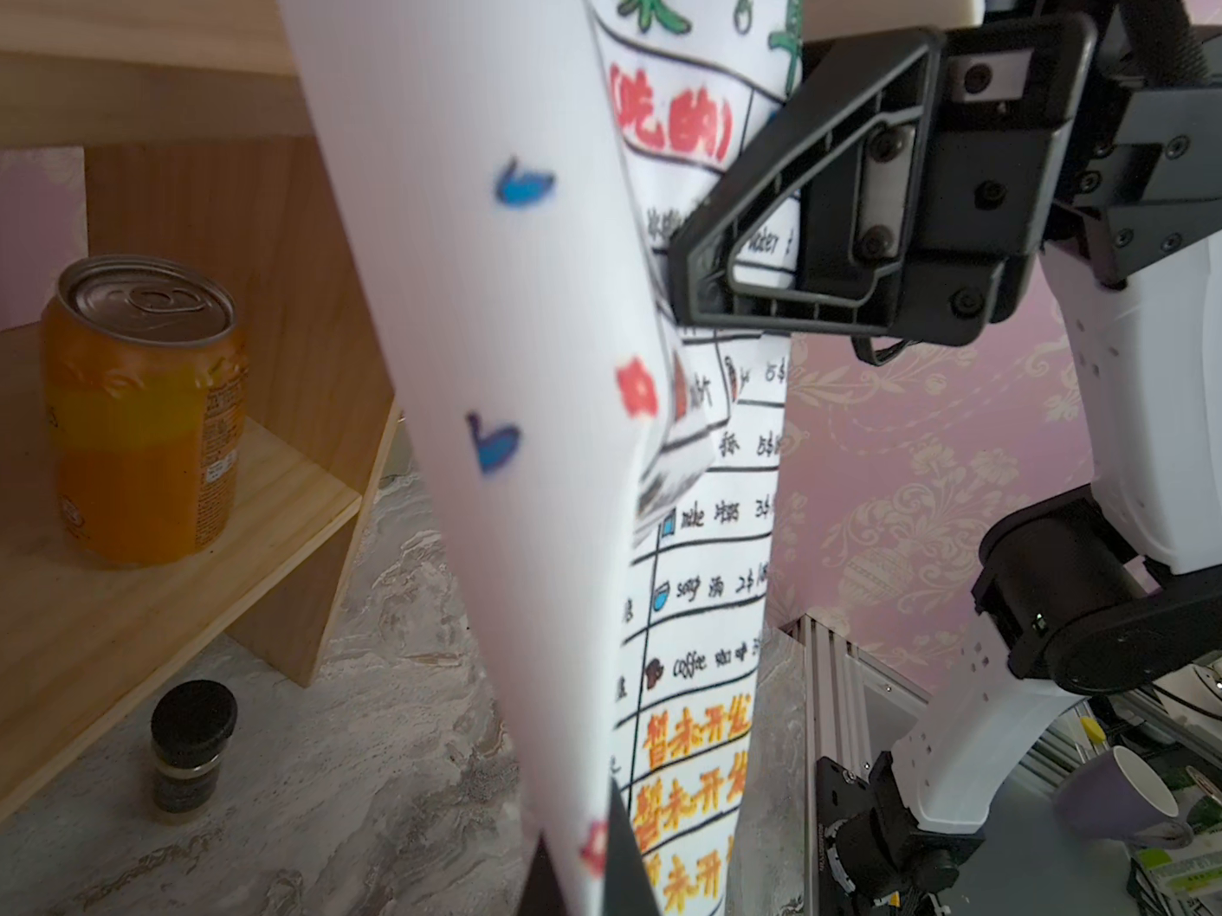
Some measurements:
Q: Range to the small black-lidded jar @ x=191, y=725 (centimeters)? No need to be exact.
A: 33 centimeters.
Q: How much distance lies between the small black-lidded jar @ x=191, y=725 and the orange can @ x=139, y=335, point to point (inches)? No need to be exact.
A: 9 inches.
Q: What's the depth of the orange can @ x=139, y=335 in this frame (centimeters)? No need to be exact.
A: 20 centimeters.
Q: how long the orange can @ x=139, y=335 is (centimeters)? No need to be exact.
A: 12 centimeters.
